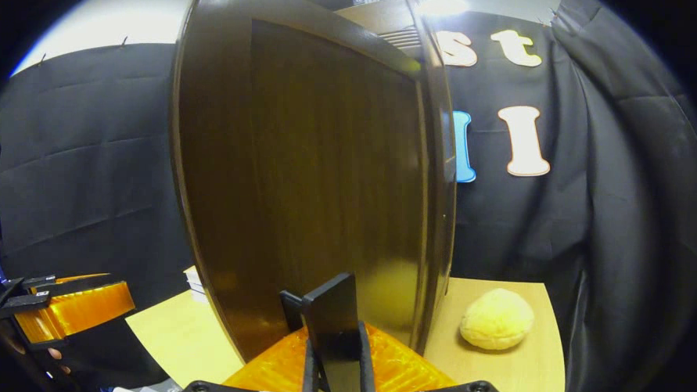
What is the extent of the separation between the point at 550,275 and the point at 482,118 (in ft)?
2.484

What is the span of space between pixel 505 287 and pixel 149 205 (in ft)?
5.237

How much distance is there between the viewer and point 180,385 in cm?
28.6

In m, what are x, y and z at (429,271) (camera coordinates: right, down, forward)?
(0.111, 0.113, 0.311)

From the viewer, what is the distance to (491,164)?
855mm

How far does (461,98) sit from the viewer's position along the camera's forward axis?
0.870m

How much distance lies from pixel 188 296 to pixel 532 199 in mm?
1340

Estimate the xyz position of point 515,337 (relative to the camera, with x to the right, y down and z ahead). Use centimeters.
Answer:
(36.3, 32.7, 36.3)

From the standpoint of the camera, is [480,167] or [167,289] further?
[167,289]

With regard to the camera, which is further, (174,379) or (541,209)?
(541,209)

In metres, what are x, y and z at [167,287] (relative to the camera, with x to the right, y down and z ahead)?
(-0.991, 0.536, 1.013)

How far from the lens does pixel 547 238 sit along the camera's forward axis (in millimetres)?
729

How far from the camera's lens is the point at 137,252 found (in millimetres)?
937

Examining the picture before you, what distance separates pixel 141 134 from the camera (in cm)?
94.5

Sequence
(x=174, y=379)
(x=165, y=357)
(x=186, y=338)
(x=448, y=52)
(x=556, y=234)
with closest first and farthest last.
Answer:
(x=174, y=379) < (x=165, y=357) < (x=186, y=338) < (x=556, y=234) < (x=448, y=52)

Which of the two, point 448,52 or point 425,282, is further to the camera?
point 448,52

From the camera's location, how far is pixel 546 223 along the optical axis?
2.402ft

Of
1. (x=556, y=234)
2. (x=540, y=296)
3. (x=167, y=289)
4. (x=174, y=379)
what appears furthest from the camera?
(x=167, y=289)

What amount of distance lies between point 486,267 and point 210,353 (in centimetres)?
105.3

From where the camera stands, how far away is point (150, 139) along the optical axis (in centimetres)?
97.2

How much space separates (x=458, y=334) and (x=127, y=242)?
1501 mm

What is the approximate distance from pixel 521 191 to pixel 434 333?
671mm

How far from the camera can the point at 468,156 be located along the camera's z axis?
0.902 m
